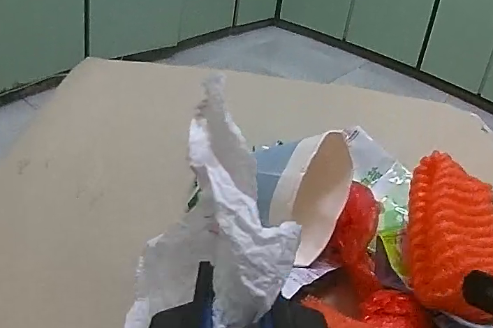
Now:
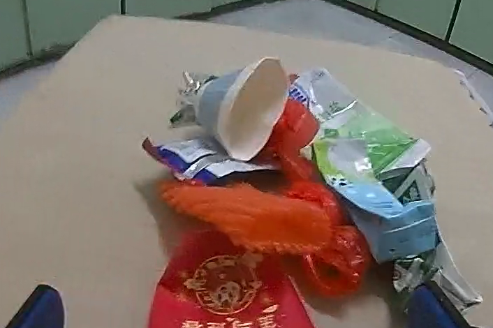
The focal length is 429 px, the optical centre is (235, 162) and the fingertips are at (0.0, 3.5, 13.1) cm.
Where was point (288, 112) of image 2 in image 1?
[350, 199]
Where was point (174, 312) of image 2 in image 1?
out of view
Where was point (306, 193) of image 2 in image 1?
[392, 307]
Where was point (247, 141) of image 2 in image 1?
[305, 239]
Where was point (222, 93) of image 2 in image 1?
[272, 179]
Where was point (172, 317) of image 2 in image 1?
out of view
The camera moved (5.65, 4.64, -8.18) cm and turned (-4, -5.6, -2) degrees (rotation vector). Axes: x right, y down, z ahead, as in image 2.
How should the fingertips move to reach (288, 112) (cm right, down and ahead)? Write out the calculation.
In image 1: (350, 199)
Lens distortion: small
Without the rotation = (350, 199) rotated by (4, 5.6, 2) degrees = (395, 174)
Shift in x = 395 - 288 = 107 px
Pixels from centre = 395 - 235 = 160 px
Depth = (focal length * move right - pixels from centre * move ahead) / shift = (429 * 5.65 - 160 * (-8.18)) / 107 = (2423.85 - (-1308.8)) / 107 = 3732.65 / 107 = 34.9 cm
Right of the camera = (x - centre x) * depth / focal length = (288 - 235) * 34.9 / 429 = 4.3 cm
Down from the camera = (y - centre y) * depth / focal length = (112 - 162) * 34.9 / 429 = -4.1 cm
From the fingertips = (right, down, depth) - fingertips = (4.3, -4.1, 34.9) - (0.0, 3.5, 13.1) = (4.3, -7.6, 21.8) cm
Between the fingers? no
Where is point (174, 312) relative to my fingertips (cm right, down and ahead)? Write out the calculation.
In image 1: out of view, so can't triangulate
Depth ≈ 23.5 cm
Right of the camera ≈ -3.5 cm
Down from the camera ≈ 8.6 cm
From the fingertips = (right, down, depth) - fingertips = (-3.5, 8.6, 23.5) - (0.0, 3.5, 13.1) = (-3.5, 5.1, 10.4) cm
Between the fingers? no
